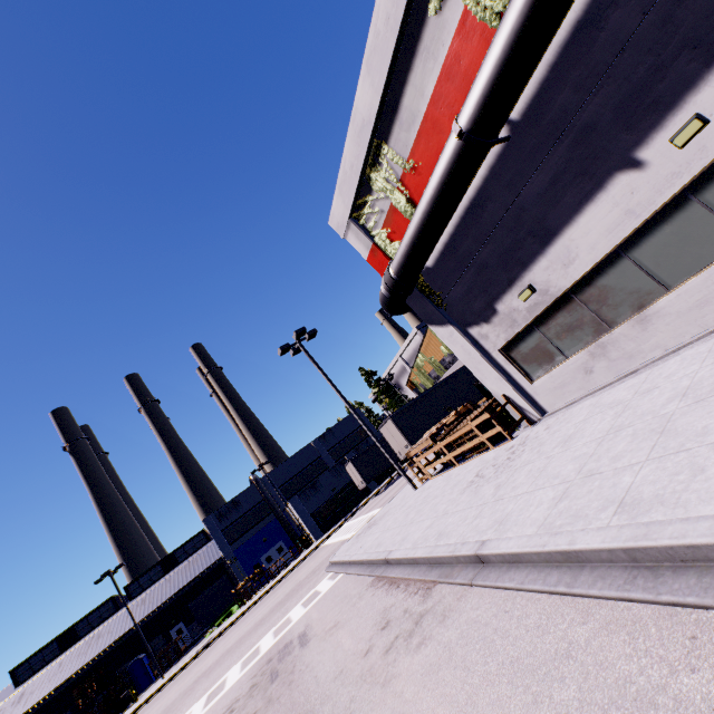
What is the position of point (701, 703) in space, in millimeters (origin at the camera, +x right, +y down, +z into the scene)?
(2220, 2234, 2303)

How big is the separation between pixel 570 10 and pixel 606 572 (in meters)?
9.40

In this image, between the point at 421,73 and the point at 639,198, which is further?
the point at 421,73

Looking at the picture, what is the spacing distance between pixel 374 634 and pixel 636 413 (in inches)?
251

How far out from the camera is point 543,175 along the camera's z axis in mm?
8375

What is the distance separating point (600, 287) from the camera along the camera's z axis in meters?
8.70

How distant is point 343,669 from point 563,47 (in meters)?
12.7

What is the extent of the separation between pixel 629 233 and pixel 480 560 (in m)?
7.38

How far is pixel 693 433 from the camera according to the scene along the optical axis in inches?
174

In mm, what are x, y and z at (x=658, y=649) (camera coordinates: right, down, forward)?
(2354, 2285, 2785)

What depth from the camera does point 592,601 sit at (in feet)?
12.1

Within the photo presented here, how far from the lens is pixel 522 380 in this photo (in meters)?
11.6

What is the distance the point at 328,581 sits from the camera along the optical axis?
593 inches

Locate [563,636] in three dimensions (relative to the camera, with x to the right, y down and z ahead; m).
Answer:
(2.07, 2.79, 3.57)

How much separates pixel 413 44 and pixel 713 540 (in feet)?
37.9

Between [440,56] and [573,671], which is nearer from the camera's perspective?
[573,671]

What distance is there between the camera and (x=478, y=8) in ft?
25.4

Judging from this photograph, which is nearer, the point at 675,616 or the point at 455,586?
the point at 675,616

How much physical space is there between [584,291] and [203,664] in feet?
91.5

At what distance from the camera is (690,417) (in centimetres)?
479

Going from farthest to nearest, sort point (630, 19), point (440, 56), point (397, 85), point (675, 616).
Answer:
point (397, 85), point (440, 56), point (630, 19), point (675, 616)

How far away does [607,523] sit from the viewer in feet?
13.5

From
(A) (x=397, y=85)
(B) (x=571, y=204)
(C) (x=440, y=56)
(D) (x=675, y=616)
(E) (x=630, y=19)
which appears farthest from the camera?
(A) (x=397, y=85)
